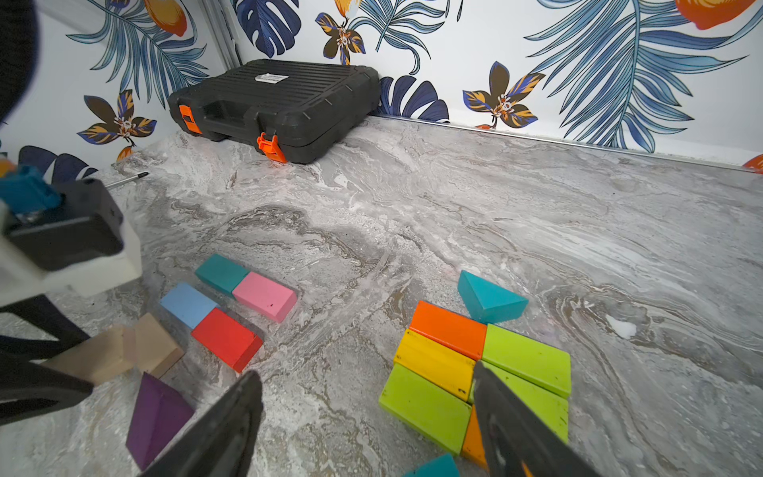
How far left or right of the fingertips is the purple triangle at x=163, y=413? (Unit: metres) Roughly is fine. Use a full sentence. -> The lateral move that lines the hand up with the purple triangle at x=163, y=413 is 0.15 metres left.
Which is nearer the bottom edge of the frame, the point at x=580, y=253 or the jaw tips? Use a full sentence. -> The jaw tips are closer to the bottom edge than the point at x=580, y=253.
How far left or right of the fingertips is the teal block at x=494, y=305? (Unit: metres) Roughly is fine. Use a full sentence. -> The lateral move that lines the hand up with the teal block at x=494, y=305 is 0.10 metres right.
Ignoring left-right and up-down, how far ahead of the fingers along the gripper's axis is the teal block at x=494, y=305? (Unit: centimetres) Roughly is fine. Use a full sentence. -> In the pointing direction, the distance still to close between the jaws and the teal block at x=494, y=305 is 11 centimetres.
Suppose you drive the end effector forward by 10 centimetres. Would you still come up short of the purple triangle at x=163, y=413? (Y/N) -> N
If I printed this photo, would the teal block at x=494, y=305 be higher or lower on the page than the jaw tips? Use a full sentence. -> The teal block at x=494, y=305 is higher in the photo.
